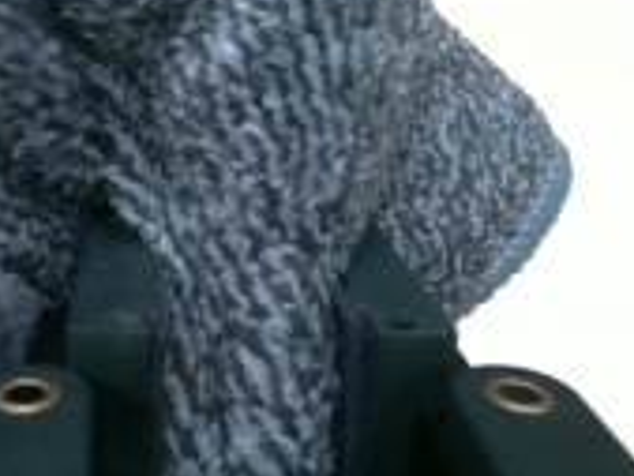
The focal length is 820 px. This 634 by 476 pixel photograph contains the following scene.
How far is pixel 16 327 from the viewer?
81mm

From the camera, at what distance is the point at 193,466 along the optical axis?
78 mm

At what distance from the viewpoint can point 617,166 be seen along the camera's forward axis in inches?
8.06

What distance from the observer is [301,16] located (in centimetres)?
8.1

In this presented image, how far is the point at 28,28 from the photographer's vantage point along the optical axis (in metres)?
0.076

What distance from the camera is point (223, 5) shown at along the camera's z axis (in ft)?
0.260

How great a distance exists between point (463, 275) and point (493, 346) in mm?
63

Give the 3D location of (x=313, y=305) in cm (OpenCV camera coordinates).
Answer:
(-0.1, 0.7, 8.2)

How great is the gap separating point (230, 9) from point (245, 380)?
36 millimetres

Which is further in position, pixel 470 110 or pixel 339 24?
pixel 470 110

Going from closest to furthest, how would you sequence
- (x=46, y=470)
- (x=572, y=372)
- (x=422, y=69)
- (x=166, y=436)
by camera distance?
(x=46, y=470)
(x=166, y=436)
(x=422, y=69)
(x=572, y=372)

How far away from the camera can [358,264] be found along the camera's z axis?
0.293 ft

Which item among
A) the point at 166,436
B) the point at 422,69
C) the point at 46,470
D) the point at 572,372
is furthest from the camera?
the point at 572,372

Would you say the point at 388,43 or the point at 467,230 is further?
the point at 467,230

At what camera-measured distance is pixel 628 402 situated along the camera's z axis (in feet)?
0.587

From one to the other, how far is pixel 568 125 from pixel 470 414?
0.489 ft

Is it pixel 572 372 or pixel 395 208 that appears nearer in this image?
pixel 395 208

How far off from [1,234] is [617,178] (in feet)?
0.520

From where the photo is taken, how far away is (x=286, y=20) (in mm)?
80

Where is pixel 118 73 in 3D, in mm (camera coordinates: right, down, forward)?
(-21, -18, 84)

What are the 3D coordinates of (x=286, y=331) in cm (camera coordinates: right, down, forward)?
(-0.3, 0.9, 8.1)

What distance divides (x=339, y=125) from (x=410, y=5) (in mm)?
19
